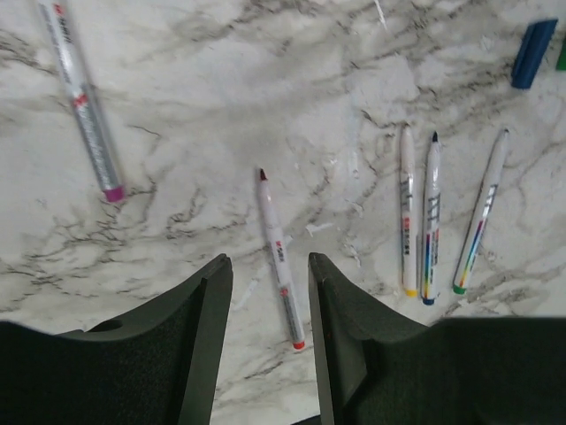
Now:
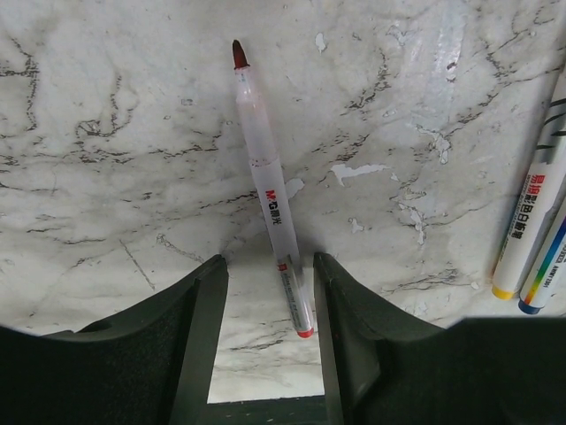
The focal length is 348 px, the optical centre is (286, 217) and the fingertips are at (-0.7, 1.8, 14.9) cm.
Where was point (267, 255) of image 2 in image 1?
[272, 289]
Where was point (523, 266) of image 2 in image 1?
[415, 272]
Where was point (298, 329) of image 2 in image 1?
[295, 341]
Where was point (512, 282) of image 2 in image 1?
[413, 283]
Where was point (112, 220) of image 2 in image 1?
[177, 277]
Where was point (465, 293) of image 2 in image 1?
[391, 300]
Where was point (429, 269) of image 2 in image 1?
[367, 285]
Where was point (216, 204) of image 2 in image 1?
[242, 257]
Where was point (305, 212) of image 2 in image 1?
[294, 255]
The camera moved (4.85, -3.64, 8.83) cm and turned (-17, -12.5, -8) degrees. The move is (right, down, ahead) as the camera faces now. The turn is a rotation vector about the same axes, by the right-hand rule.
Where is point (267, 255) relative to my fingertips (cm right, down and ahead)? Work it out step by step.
Match in image 1: (272, 289)
Lens distortion: small
Without the rotation = (272, 289) rotated by (17, 12.5, 8) degrees = (346, 188)
Shift in x = 346 - 267 = 79 px
Pixels from centre = 346 - 286 = 60 px
Depth = (focal length * move right - pixels from centre * move ahead) / shift = (348 * 4.85 - 60 * 8.83) / 79 = (1687.8 - 529.8) / 79 = 1158 / 79 = 14.7 cm
Right of the camera = (x - centre x) * depth / focal length = (267 - 286) * 14.7 / 348 = -0.8 cm
Down from the camera = (y - centre y) * depth / focal length = (255 - 217) * 14.7 / 348 = 1.6 cm
Offset = (right, down, depth) - fingertips = (-0.8, 1.6, 14.7) - (-0.7, 1.8, 14.9) = (-0.1, -0.2, -0.2) cm
Between the fingers? yes
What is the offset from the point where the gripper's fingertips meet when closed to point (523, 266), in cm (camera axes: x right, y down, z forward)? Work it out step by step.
Match in image 1: (415, 272)
Lens distortion: small
Without the rotation = (415, 272) rotated by (17, 12.5, 8) degrees = (506, 193)
Shift in y = 193 - 266 = -73 px
Pixels from centre = 193 - 217 = -24 px
Depth = (focal length * move down - pixels from centre * move ahead) / shift = (348 * (-3.64) - (-24) * 8.83) / (-73) = (-1266.72 - (-211.92)) / (-73) = -1054.8 / (-73) = 14.4 cm
Right of the camera = (x - centre x) * depth / focal length = (523 - 286) * 14.4 / 348 = 9.8 cm
Down from the camera = (y - centre y) * depth / focal length = (266 - 217) * 14.4 / 348 = 2.0 cm
Offset = (right, down, depth) - fingertips = (9.8, 2.0, 14.4) - (-0.7, 1.8, 14.9) = (10.5, 0.2, -0.5) cm
Between the fingers? no
